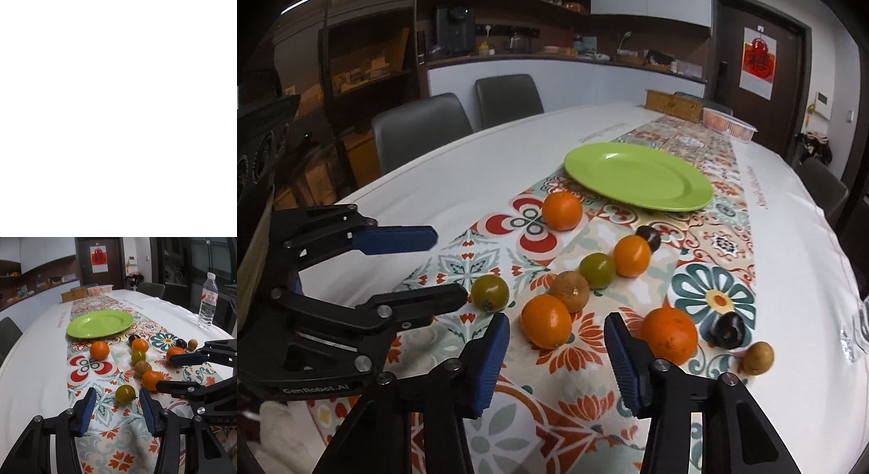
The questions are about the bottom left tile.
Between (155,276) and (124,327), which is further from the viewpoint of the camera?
(155,276)

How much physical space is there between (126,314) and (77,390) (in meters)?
0.299

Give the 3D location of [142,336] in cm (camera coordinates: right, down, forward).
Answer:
(6.2, -5.1, 29.1)

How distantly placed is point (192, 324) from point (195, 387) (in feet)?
1.184

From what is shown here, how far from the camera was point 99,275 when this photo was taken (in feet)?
6.353

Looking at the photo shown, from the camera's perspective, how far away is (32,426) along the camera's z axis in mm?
51

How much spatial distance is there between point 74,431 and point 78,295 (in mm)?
1111

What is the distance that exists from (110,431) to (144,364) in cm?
11.2

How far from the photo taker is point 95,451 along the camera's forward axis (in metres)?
0.099

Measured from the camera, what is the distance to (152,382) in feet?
0.495

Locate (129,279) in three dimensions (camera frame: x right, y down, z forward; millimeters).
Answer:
(213, -1515, 1874)

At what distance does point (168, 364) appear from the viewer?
205 mm

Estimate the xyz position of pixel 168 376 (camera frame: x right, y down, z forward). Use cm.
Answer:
(8.6, 3.6, 18.2)

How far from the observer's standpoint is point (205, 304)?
0.901 ft

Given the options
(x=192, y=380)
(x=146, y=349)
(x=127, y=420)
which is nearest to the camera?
(x=127, y=420)

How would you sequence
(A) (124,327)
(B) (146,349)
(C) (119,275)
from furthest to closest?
(C) (119,275) → (A) (124,327) → (B) (146,349)

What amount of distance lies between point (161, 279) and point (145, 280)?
0.343m

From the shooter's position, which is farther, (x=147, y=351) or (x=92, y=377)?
(x=147, y=351)

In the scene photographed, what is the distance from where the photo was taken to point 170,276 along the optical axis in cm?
209.3

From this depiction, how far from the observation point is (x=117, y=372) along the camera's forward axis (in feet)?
0.655

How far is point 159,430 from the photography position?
2.37 inches

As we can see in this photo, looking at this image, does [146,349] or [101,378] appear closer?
[101,378]

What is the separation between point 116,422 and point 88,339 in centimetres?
22.6
